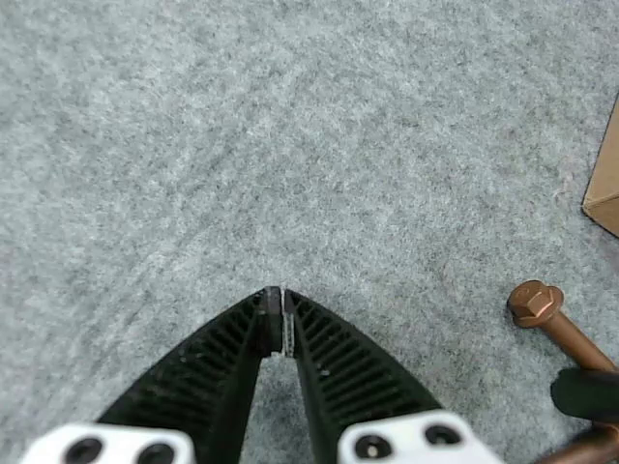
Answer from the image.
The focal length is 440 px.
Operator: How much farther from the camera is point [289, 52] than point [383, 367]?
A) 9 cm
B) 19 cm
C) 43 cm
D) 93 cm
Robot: A
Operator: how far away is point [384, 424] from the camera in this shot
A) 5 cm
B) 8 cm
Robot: B
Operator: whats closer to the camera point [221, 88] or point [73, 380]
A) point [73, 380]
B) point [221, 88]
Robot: A
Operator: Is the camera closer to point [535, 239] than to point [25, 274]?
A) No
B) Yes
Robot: A
